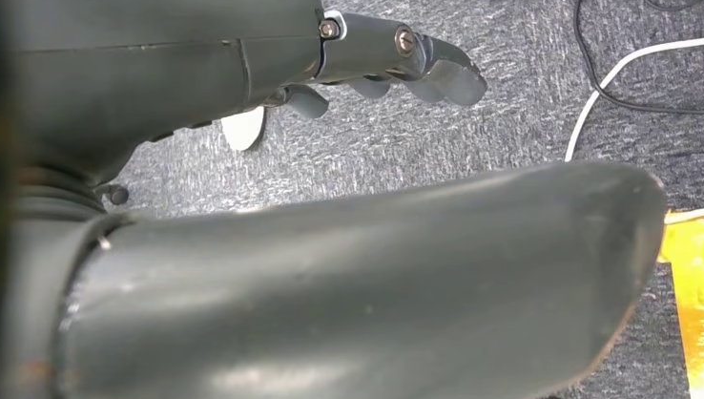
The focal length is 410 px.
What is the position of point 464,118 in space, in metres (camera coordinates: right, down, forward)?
(0.146, -0.105, 0.533)

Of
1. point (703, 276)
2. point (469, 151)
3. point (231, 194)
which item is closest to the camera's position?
point (703, 276)

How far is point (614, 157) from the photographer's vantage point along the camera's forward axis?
434 millimetres

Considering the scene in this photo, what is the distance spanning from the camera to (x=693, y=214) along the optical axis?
38.9cm

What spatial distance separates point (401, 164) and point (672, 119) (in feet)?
1.035

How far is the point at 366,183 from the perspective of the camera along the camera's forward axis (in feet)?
2.052

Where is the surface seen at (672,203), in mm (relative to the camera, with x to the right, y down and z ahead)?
(326, 4, 405)

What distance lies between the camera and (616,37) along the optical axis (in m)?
0.431

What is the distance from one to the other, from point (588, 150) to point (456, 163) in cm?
15.4

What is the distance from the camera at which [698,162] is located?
393 millimetres

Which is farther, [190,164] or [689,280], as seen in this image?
[190,164]

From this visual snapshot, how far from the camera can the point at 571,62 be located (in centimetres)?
45.7

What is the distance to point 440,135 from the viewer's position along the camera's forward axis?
1.818ft

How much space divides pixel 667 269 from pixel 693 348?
81mm

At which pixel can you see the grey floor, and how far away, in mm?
(530, 124), 484 mm

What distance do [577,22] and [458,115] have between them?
0.546 feet

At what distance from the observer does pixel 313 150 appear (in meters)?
0.691

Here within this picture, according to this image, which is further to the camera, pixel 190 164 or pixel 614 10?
pixel 190 164
